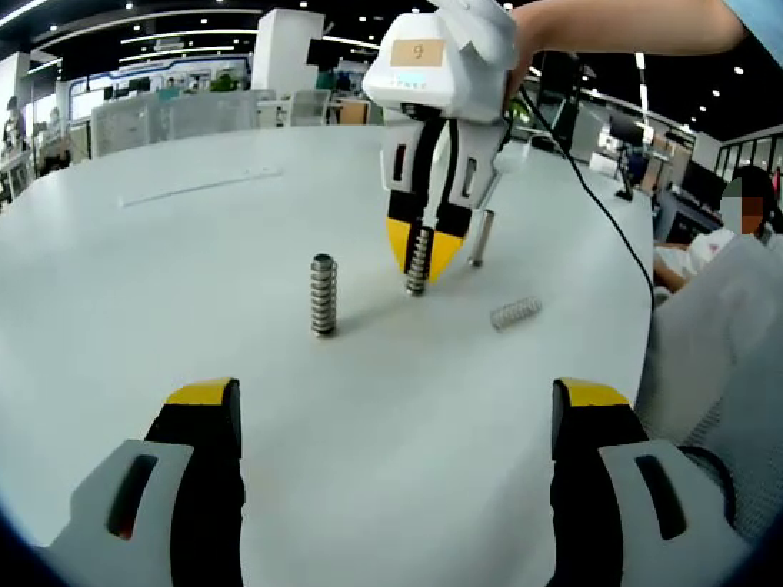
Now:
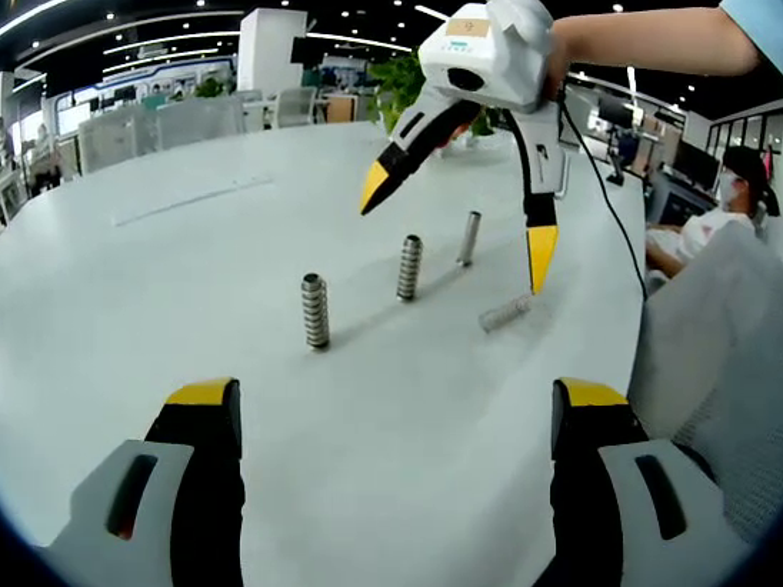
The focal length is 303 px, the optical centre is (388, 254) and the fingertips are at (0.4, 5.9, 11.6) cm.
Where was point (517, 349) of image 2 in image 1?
[526, 348]
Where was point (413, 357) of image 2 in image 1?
[420, 350]
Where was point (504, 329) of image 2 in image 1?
[513, 328]
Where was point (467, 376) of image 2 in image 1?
[474, 372]
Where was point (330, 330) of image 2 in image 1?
[338, 317]
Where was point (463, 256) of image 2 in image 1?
[474, 255]
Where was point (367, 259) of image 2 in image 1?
[377, 250]
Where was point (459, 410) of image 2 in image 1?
[466, 406]
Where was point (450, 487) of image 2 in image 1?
[455, 486]
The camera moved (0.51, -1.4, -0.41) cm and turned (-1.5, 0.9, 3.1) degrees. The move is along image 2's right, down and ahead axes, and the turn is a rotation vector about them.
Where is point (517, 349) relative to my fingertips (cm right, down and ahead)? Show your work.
In image 1: (526, 348)
Lens distortion: noticeable, but triangulation still works here
Without the rotation = (526, 348) rotated by (1.5, -0.9, -3.1) degrees = (524, 331)
Parallax in y = 331 - 349 = -18 px
Pixels from centre = 331 - 254 = 77 px
Depth = (focal length * move down - pixels from centre * move ahead) / parallax = (303 * (-1.4) - 77 * (-0.41)) / (-18) = (-424.2 - (-31.57)) / (-18) = -392.63 / (-18) = 21.8 cm
Right of the camera ~ 10.3 cm
Down from the camera ~ 7.6 cm
Offset = (right, down, depth) - fingertips = (10.3, 7.6, 21.8) - (0.4, 5.9, 11.6) = (9.9, 1.7, 10.2) cm
Between the fingers? no
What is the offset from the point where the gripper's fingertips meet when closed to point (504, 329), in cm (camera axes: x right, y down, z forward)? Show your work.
In image 1: (513, 328)
Lens distortion: too large to triangulate
Estimated depth ~ 23.1 cm
Right of the camera ~ 9.5 cm
Down from the camera ~ 6.2 cm
Offset = (right, down, depth) - fingertips = (9.5, 6.2, 23.1) - (0.4, 5.9, 11.6) = (9.1, 0.3, 11.5) cm
Between the fingers? no
